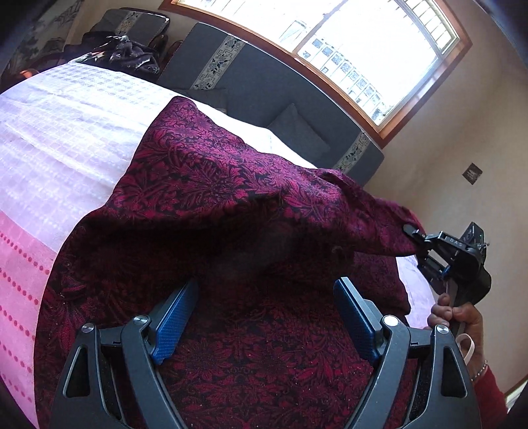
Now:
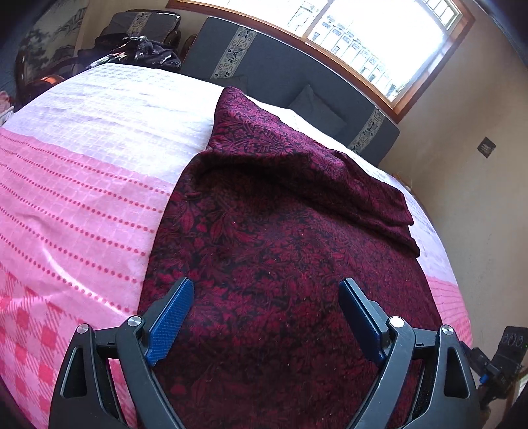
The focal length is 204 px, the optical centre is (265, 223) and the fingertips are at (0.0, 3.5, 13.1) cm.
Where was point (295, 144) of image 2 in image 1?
[255, 179]
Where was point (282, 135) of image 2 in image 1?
[234, 166]
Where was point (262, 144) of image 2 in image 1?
[191, 192]
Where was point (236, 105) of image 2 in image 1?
[175, 121]
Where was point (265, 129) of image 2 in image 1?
[203, 160]
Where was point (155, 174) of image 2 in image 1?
[44, 237]
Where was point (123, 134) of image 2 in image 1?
[32, 164]
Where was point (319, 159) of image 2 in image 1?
[300, 198]
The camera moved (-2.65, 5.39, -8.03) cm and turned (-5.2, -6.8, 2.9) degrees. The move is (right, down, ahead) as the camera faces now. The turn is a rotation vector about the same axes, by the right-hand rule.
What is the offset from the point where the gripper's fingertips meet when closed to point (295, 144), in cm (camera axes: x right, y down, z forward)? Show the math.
Match in image 1: (255, 179)
Lens distortion: too large to triangulate
Estimated depth ≈ 22.0 cm
Right of the camera ≈ 3.4 cm
Down from the camera ≈ -9.0 cm
From the fingertips = (right, down, depth) - fingertips = (3.4, -9.0, 22.0) - (0.0, 3.5, 13.1) = (3.4, -12.5, 8.9) cm
Between the fingers? no
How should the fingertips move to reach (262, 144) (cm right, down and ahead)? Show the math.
Match in image 1: (191, 192)
Lens distortion: small
Without the rotation = (191, 192) rotated by (5.2, 6.8, -2.9) degrees = (215, 177)
Shift in x = 215 - 262 = -47 px
Pixels from centre = 215 - 265 = -50 px
Depth = (focal length × move right - pixels from centre × move ahead) / shift = (204 × (-2.65) - (-50) × (-8.03)) / (-47) = (-540.6 - 401.5) / (-47) = -942.1 / (-47) = 20.0 cm
Right of the camera ≈ -0.3 cm
Down from the camera ≈ -8.1 cm
From the fingertips = (right, down, depth) - fingertips = (-0.3, -8.1, 20.0) - (0.0, 3.5, 13.1) = (-0.3, -11.6, 6.9) cm
Between the fingers? no
